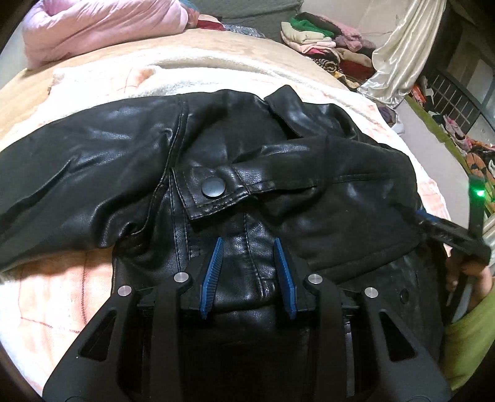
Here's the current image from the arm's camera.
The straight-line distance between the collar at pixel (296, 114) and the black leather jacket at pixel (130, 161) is twenty-one centimetres.
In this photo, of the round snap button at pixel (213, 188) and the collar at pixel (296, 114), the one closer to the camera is the round snap button.
